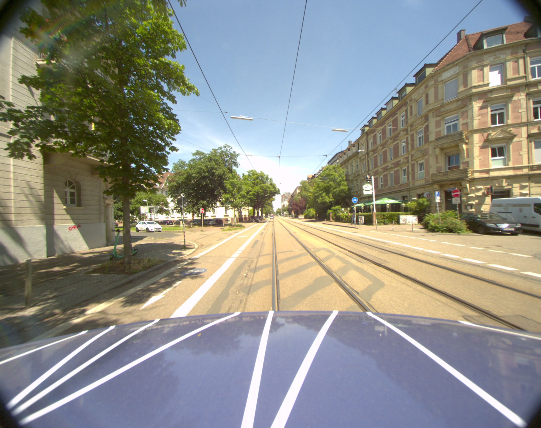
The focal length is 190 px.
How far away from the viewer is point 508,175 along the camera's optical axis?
54.0ft

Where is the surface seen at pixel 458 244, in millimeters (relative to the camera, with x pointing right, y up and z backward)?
(9347, -1425, -9478)

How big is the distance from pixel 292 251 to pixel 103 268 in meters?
7.03

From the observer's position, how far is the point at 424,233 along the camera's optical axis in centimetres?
1411

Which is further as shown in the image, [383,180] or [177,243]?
[383,180]

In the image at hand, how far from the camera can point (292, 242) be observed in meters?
11.4

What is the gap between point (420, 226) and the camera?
18.9m

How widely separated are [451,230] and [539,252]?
19.0 feet

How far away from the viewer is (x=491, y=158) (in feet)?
66.6

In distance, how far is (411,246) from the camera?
9.23 metres

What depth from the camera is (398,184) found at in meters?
25.7

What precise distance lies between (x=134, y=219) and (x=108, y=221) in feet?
100.0

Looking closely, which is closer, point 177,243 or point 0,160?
point 0,160

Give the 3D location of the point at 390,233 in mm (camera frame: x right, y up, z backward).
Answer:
(9650, -1399, -15450)

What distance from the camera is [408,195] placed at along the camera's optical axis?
23.8m

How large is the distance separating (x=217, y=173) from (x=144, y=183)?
22596 mm

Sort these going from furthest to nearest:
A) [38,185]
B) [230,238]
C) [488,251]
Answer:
[230,238] > [488,251] > [38,185]

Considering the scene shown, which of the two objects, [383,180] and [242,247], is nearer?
[242,247]

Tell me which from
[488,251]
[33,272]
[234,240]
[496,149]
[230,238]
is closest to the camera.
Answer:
[33,272]

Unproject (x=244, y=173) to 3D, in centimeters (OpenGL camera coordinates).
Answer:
(-673, 1075, -4779)

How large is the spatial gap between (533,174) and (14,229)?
32686 millimetres

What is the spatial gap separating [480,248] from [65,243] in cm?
1863

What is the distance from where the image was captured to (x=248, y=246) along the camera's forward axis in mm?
10628
